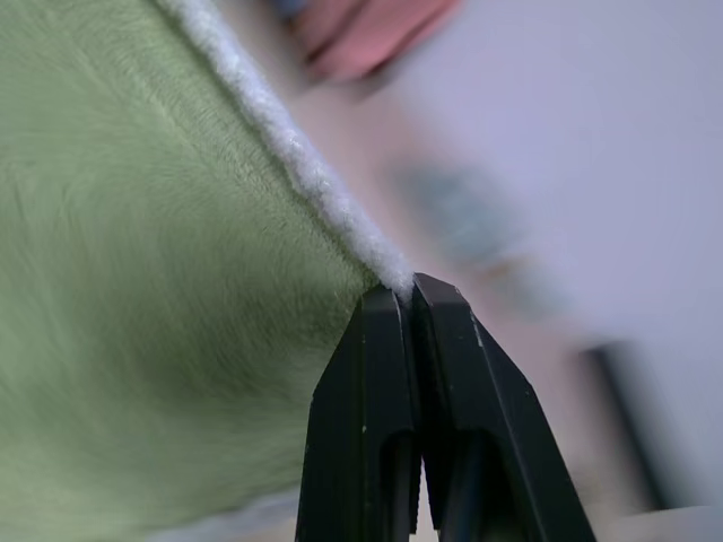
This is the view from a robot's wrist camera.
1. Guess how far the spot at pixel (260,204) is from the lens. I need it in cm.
About 9.6cm from the camera.
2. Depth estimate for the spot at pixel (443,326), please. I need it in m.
Somewhere near 0.072m.
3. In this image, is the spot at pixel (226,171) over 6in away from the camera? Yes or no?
no
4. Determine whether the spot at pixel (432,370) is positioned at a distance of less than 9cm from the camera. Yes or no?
yes
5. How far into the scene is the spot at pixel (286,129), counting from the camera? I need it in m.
0.088m from the camera.
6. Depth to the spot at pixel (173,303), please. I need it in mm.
I'd say 102mm.
